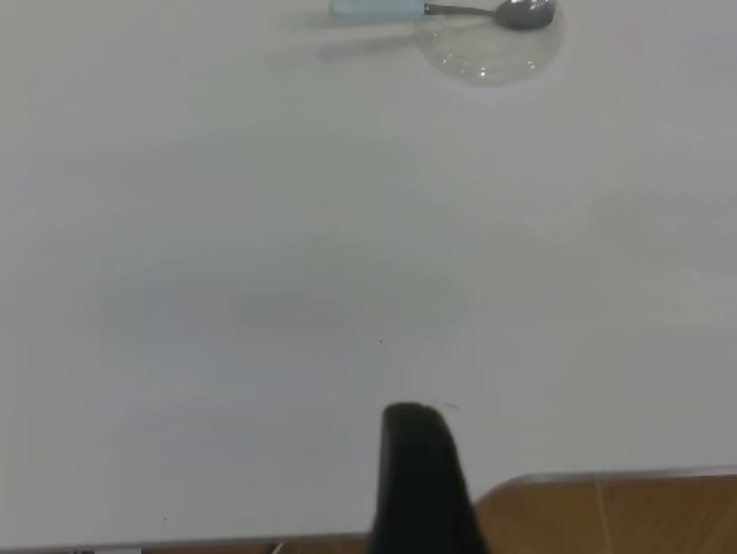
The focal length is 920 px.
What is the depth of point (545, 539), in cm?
116.7
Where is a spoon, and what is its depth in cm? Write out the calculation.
Pixel: (528, 12)
Endpoints: (331, 12), (554, 12)
Apparent size = 554 - 331 = 223 px
Physical size: about 13.8 cm
Distance = focal length * physical size / apparent size = 920 * 13.8 / 223 = 56.9 cm
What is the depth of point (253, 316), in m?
0.501
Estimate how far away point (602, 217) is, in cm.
52.1
